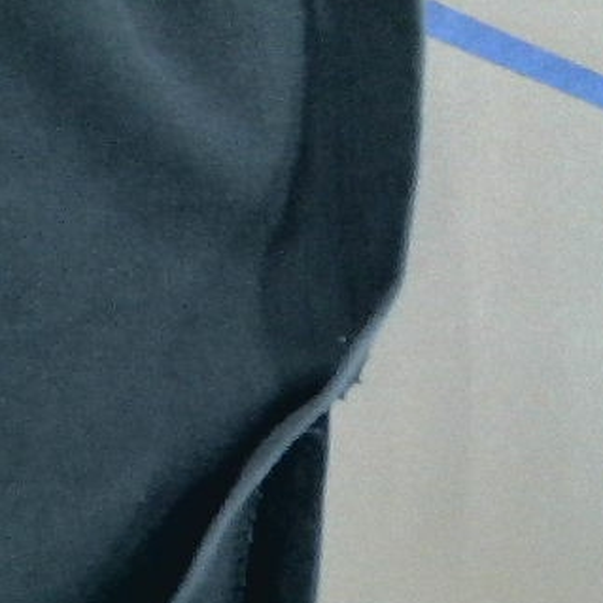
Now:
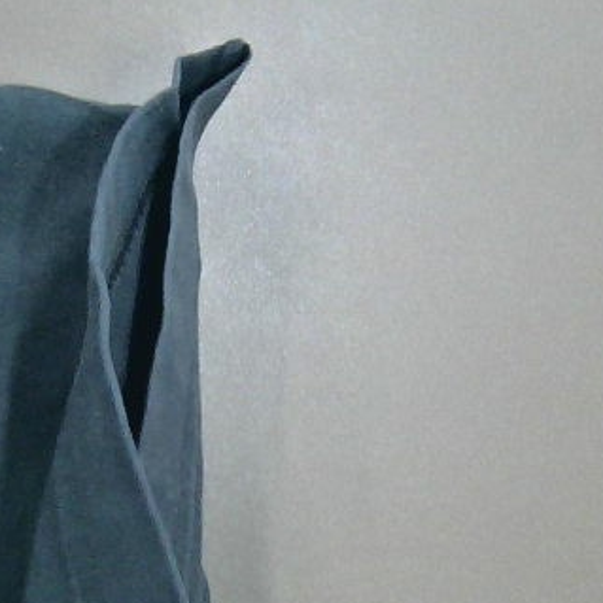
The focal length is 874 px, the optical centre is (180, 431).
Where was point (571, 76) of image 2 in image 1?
out of view
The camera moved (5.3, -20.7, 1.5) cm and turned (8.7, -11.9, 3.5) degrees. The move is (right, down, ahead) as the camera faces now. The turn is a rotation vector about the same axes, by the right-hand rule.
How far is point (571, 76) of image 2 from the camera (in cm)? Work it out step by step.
Same point in image 1: out of view, so can't triangulate
Estimated depth ≈ 28.8 cm
